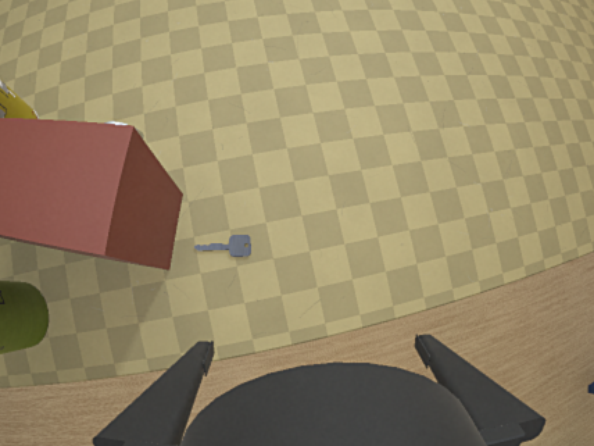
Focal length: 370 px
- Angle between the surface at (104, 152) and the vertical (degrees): 90 degrees
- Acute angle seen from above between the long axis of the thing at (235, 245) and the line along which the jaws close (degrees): 1 degree
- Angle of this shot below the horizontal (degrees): 78 degrees
